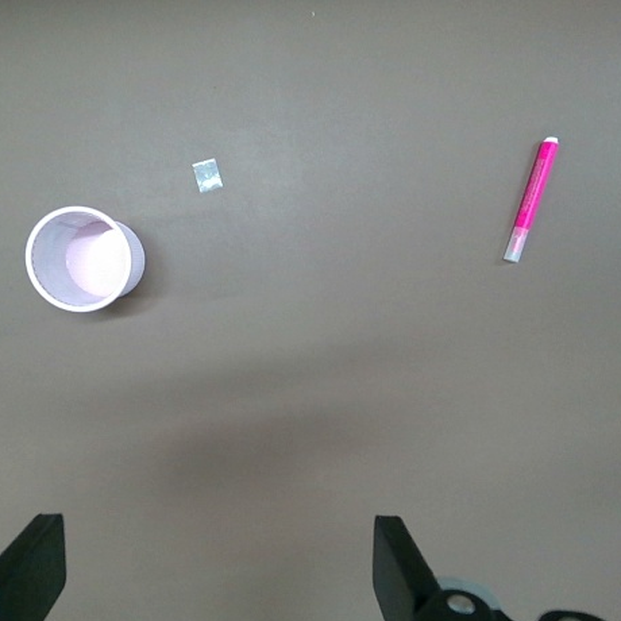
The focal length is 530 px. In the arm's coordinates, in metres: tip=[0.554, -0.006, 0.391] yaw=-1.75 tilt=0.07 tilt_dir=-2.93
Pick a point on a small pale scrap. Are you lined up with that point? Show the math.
Small pale scrap: pixel (209, 181)
Where the gripper would land: (234, 331)
Error right in the picture ≈ -0.020 m
Error up in the picture ≈ 0.156 m
Picture right, in the arm's axes = (cos(yaw), sin(yaw)) = (cos(-1.75), sin(-1.75)) = (-0.178, -0.984)
Picture up, in the arm's axes = (-sin(yaw), cos(yaw)) = (0.984, -0.178)
Move = error right · picture right + error up · picture up = -0.020 · (-0.178, -0.984) + 0.156 · (0.984, -0.178) = (0.157, -0.008) m
Goal = tip + move = (0.554, -0.006) + (0.157, -0.008) = (0.711, -0.014) m
Length of the move = √(0.157² + (-0.008)²) = 0.157 m
Lined up (within 0.02 m)? 0.157 ≥ 0.02, so no
